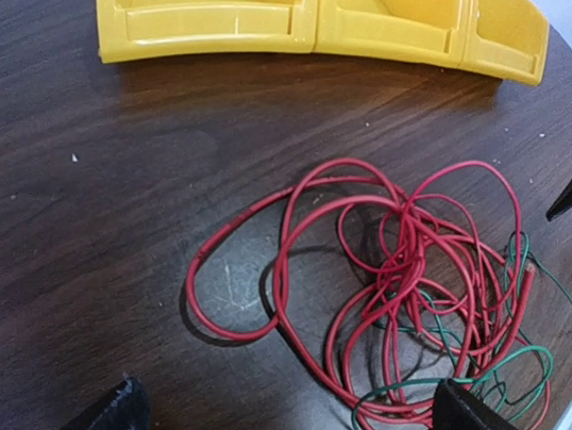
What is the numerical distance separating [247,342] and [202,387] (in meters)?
0.03

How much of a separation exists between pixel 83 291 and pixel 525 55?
37.0 cm

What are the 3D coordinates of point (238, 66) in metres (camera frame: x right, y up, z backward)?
(-0.030, 0.093, -0.212)

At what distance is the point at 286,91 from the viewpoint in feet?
0.70

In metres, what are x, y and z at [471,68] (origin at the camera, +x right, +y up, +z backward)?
(0.144, 0.114, -0.238)

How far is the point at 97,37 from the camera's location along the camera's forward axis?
19.6 cm

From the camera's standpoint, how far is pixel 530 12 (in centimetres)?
24.9

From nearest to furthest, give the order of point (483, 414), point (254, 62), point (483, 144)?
1. point (483, 414)
2. point (254, 62)
3. point (483, 144)

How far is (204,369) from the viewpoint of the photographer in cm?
14.0

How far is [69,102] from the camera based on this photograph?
0.567 feet

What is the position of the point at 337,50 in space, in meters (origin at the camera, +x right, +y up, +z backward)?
(0.031, 0.099, -0.200)

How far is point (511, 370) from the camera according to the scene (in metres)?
0.17

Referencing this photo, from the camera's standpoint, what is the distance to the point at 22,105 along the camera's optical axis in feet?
0.54

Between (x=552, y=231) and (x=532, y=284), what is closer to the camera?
(x=532, y=284)

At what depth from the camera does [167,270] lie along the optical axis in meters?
0.15

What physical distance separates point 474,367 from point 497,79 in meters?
0.27

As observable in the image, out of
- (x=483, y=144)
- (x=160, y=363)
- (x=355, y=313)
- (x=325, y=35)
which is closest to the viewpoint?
(x=160, y=363)

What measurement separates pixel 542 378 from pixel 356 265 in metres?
0.16

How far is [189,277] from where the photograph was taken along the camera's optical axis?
5.47 inches

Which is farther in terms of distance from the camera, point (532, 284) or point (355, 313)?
point (532, 284)

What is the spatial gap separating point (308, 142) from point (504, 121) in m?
0.20

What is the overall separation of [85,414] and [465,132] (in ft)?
0.91

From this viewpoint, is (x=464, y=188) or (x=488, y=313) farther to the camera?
(x=464, y=188)
